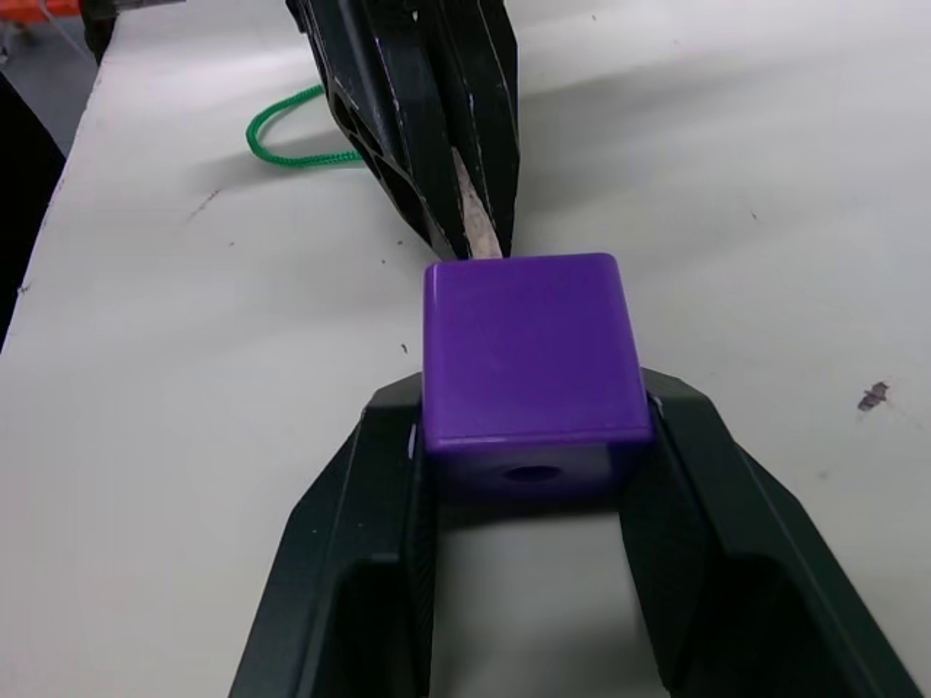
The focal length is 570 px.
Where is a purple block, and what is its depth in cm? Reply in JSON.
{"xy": [531, 371], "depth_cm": 7.3}
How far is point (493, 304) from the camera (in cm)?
8.0
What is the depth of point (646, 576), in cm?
7.5
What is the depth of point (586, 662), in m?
0.08
